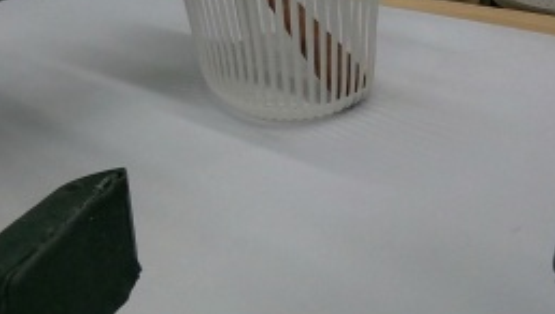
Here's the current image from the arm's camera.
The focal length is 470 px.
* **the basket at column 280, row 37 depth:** 26 centimeters
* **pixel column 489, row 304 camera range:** 18 centimeters
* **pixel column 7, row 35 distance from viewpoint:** 47 centimeters
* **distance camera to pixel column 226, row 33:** 28 centimeters
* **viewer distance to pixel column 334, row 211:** 23 centimeters
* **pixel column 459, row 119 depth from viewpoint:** 28 centimeters
